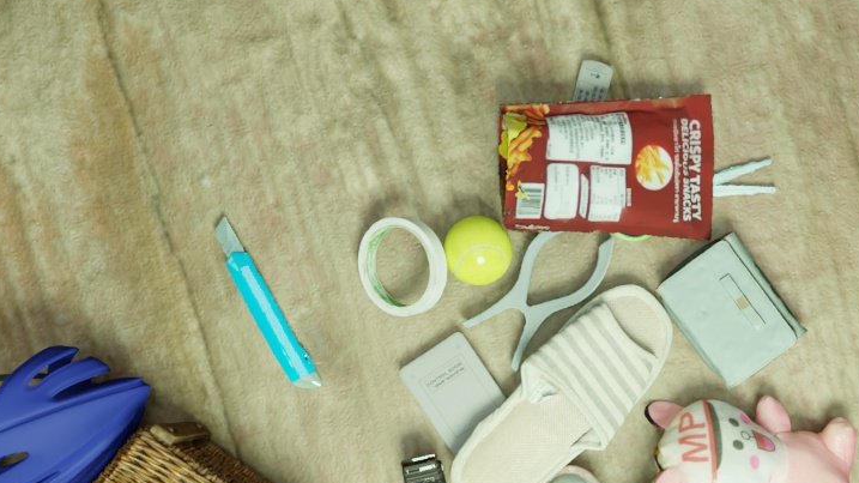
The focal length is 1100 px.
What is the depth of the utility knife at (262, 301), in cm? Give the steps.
Edges: (216, 224), (313, 388)
Actual size across the view ≈ 18.5 cm
Apparent size = √((313 - 216)² + (388 - 224)²) = 191 px
Depth = focal length · actual size / apparent size = 1100 · 18.5 / 191 = 106.5 cm
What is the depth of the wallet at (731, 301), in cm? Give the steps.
Edges: (691, 258), (768, 364)
Actual size across the view ≈ 12.8 cm
Apparent size = √((768 - 691)² + (364 - 258)²) = 131 px
Depth = focal length · actual size / apparent size = 1100 · 12.8 / 131 = 107.5 cm
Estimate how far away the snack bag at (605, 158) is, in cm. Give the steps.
Edges: (499, 164), (715, 164)
Actual size across the view ≈ 20.3 cm
Apparent size = 715 - 499 = 216 px
Depth = focal length · actual size / apparent size = 1100 · 20.3 / 216 = 103.4 cm
